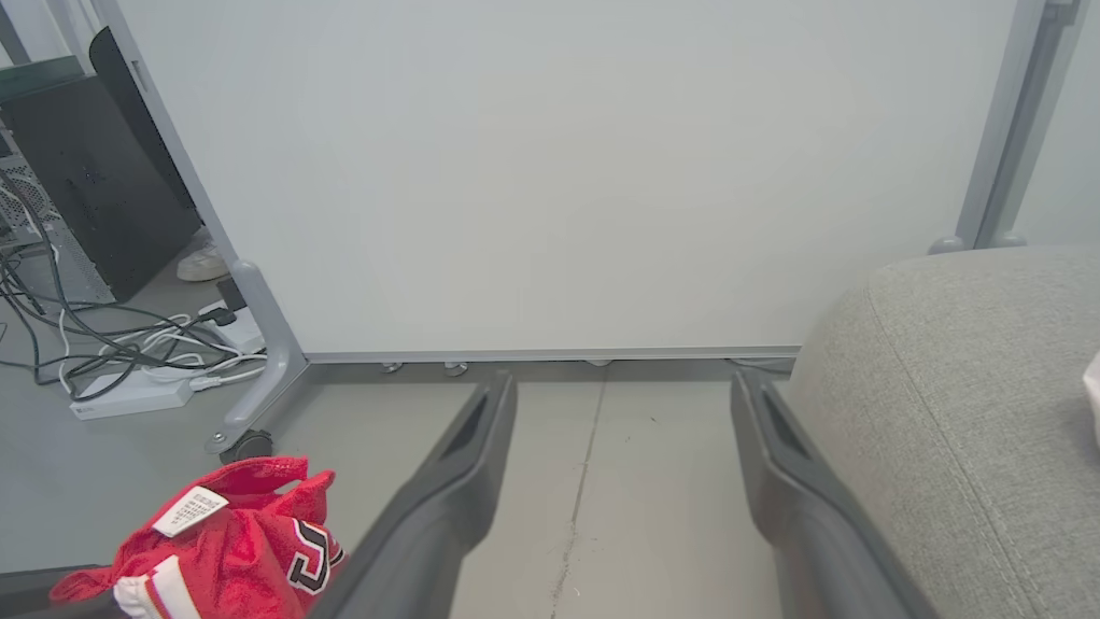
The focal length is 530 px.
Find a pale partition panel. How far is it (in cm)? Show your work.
Location: (573, 124)
Edge pixels: (177, 131), (981, 131)
Span in pixels = 981 - 177 = 804 px
Real span ~ 91.8 cm
Depth = focal length * real span / span in pixels = 530 * 91.8 / 804 = 60.5 cm
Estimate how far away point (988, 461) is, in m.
0.23
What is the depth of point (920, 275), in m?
0.36
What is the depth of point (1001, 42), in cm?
51.4
